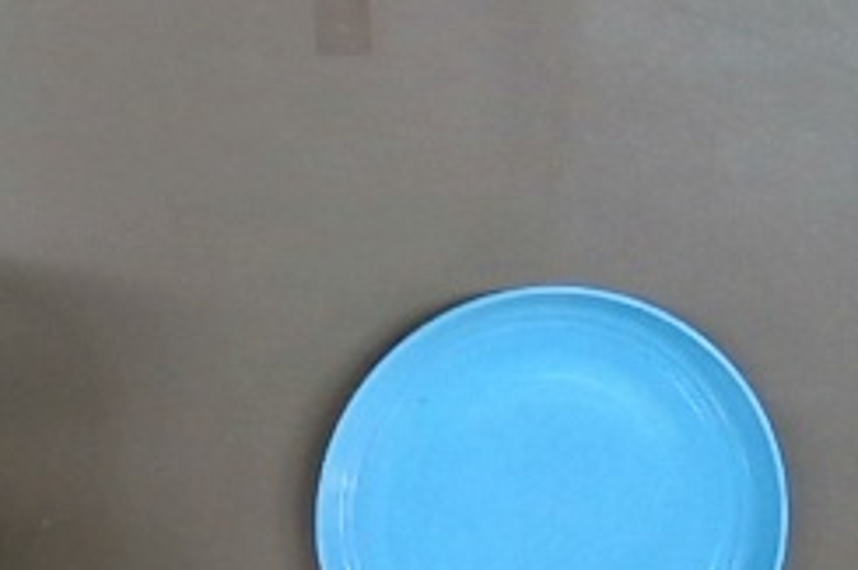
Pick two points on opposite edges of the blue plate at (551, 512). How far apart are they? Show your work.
True size ~ 19.6 cm
Edge pixels: (320, 519), (786, 519)
Size in the image = 786 - 320 = 466 px
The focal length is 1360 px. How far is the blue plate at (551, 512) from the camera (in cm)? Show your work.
Depth = focal length * true size / size in the image = 1360 * 19.6 / 466 = 57.2 cm
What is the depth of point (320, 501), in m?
0.564
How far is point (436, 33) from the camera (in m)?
0.573
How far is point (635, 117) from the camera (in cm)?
57.8
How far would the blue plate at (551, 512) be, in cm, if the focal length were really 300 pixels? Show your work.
Depth = focal length * true size / size in the image = 300 * 19.6 / 466 = 12.6 cm
